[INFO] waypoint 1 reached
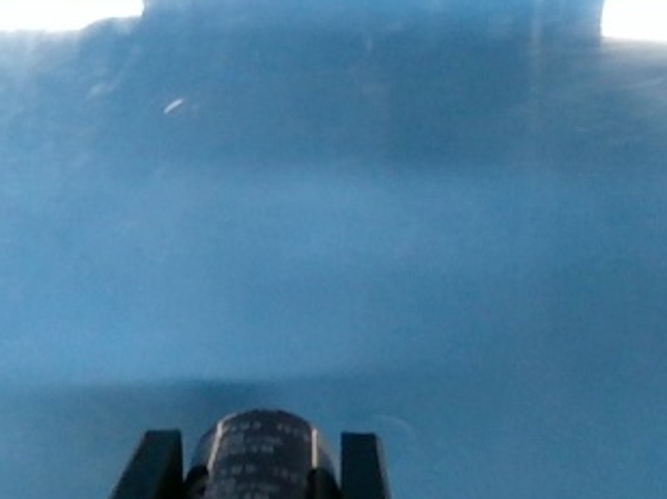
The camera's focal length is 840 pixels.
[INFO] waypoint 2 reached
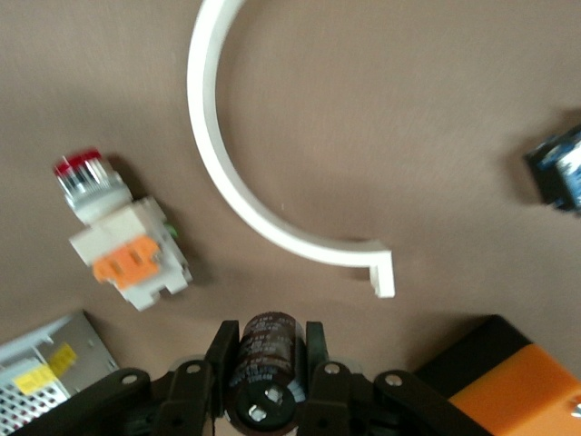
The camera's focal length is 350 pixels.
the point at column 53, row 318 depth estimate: 21 cm
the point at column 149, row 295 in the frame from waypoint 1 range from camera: 18 cm
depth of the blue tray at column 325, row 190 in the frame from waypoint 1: 18 cm
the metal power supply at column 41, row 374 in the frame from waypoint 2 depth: 17 cm
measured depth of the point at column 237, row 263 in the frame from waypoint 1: 18 cm
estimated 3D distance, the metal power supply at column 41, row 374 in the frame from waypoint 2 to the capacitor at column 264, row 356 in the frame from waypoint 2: 12 cm
